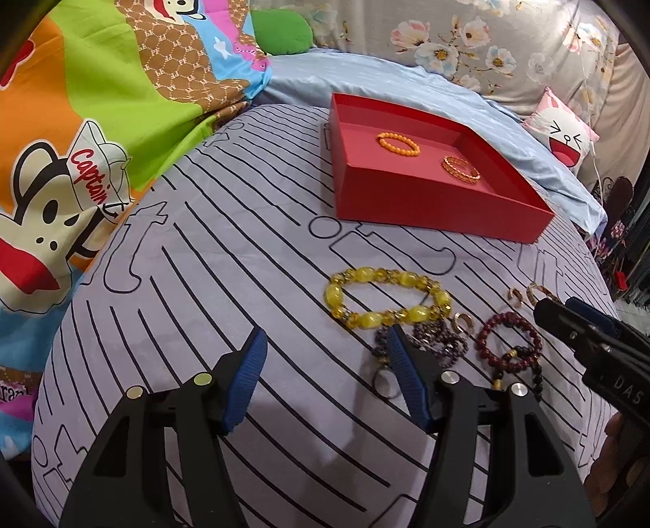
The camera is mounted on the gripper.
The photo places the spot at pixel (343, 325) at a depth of six inches.
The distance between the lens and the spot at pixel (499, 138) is seventeen inches.
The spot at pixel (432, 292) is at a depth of six inches.
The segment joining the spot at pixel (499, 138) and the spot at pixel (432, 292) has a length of twenty-one inches.
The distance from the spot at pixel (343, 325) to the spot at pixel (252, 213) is four inches.
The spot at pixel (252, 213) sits seven inches from the camera.
